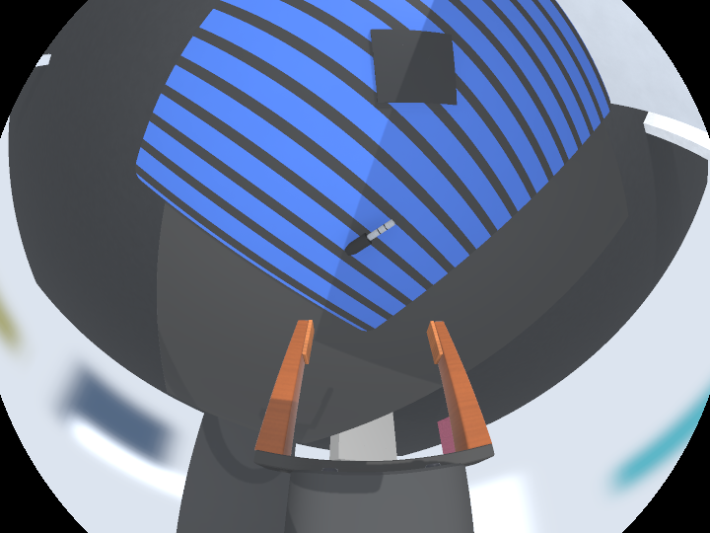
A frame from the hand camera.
Work out how far the plug located at (x=366, y=238) is from the camera's viewpoint. No need to be exact.
0.22 meters

Work out how far the tile located at (x=413, y=66) is from the camera's viewpoint. No need to be exact.
0.14 meters

Work out how far the spot at pixel (x=594, y=162) is from the camera's viewpoint. No need to be exact.
0.17 meters

Work out how far the spot at pixel (x=153, y=250) is from the camera's viewpoint. No need to be exact.
1.09 meters

Work out how far the spot at pixel (x=603, y=292) is from the camera's viewpoint. No need to be exact.
1.36 meters

Work out how far the spot at pixel (x=617, y=281) is from the camera's viewpoint. No need to be exact.
1.29 meters

Which is nearer to the camera, would you say: the spot at pixel (x=319, y=114) or the spot at pixel (x=398, y=308)?
the spot at pixel (x=319, y=114)

